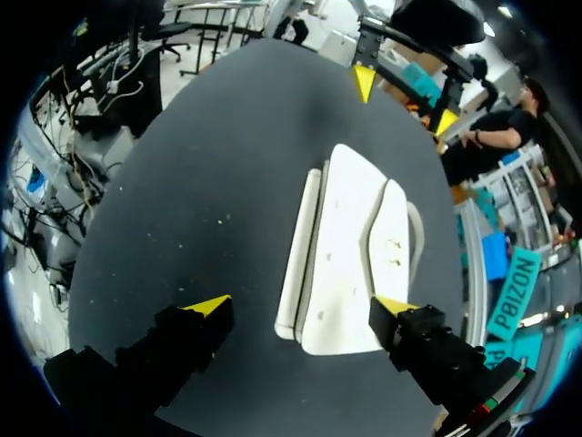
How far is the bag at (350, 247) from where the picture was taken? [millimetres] Around 161 millimetres.
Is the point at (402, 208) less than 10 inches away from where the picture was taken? Yep.
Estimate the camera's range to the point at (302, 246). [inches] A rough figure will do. Around 8 inches.
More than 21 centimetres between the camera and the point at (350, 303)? Nope.
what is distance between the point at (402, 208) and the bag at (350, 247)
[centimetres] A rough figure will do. Around 11 centimetres.
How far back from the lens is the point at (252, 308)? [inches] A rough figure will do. Around 6 inches.
